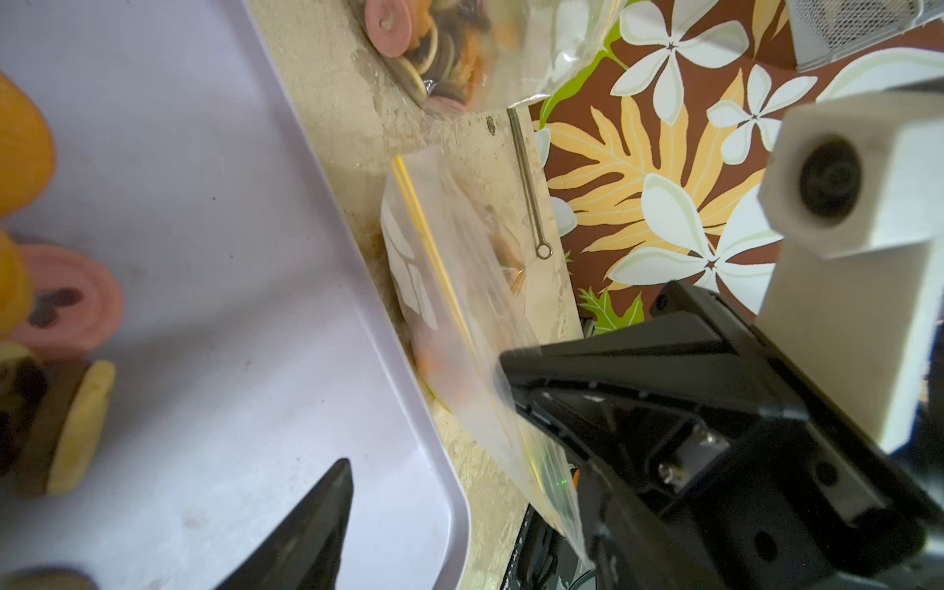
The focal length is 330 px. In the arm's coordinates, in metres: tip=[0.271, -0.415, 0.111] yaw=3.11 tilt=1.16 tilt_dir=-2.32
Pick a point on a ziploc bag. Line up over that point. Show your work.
Ziploc bag: pixel (470, 54)
Where the gripper would land: (294, 452)
Offset right in the image ≈ 0.054 m
Offset up in the image ≈ 0.230 m
Image right, in the arm's axes = (cos(yaw), sin(yaw)) = (cos(3.11), sin(3.11)) = (-1.000, 0.032)
Image up, in the arm's axes = (-sin(yaw), cos(yaw)) = (-0.032, -1.000)
Move = offset right * image right + offset up * image up = 0.054 * (-1.000, 0.032) + 0.230 * (-0.032, -1.000) = (-0.061, -0.228) m
Goal = tip + move = (0.271, -0.415) + (-0.061, -0.228) = (0.210, -0.643) m
Distance to move = sqrt((-0.061)^2 + (-0.228)^2) = 0.236 m
Lined up already (within 0.02 m)? 0.236 >= 0.02, so no
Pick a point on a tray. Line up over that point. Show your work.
Tray: pixel (267, 384)
Where the gripper would land: (294, 452)
Offset right in the image ≈ -0.017 m
Offset up in the image ≈ 0.026 m
Image right, in the arm's axes = (cos(yaw), sin(yaw)) = (cos(3.11), sin(3.11)) = (-1.000, 0.032)
Image up, in the arm's axes = (-sin(yaw), cos(yaw)) = (-0.032, -1.000)
Move = offset right * image right + offset up * image up = -0.017 * (-1.000, 0.032) + 0.026 * (-0.032, -1.000) = (0.016, -0.027) m
Goal = tip + move = (0.271, -0.415) + (0.016, -0.027) = (0.287, -0.442) m
Distance to move = sqrt(0.016^2 + (-0.027)^2) = 0.031 m
Lined up already (within 0.02 m)? 0.031 >= 0.02, so no
